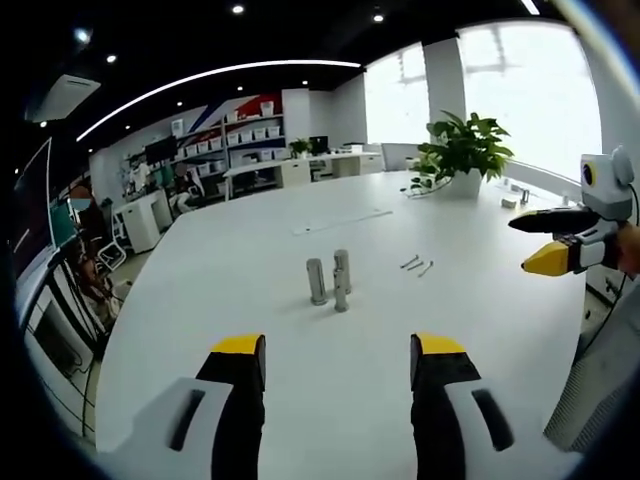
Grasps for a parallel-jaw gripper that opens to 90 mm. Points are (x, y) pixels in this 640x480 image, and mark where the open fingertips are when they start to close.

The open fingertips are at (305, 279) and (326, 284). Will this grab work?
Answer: Yes

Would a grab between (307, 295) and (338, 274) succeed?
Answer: No

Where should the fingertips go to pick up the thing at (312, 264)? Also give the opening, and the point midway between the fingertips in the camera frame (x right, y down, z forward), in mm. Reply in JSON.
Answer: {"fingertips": [[301, 283], [331, 279]], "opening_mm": 40, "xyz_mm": [-22, 50, 277]}

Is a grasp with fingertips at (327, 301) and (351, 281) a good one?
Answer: Yes

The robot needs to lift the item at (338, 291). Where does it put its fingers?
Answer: [[330, 296], [348, 285]]

